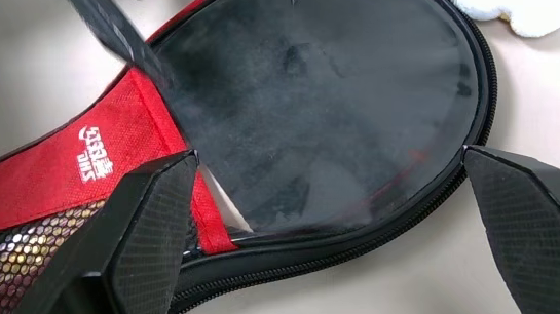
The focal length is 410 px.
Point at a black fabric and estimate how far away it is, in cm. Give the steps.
Pixel: (324, 108)
Edges: (211, 169), (444, 10)
Size in pixels = √((444 − 211)² + (169 − 10)²) = 282 px
Actual size ≈ 14.4 cm
Distance from the camera = focal length × actual size / size in pixels = 410 × 14.4 / 282 = 20.9 cm
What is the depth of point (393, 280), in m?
0.161
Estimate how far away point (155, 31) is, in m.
0.231
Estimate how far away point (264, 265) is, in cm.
15.5
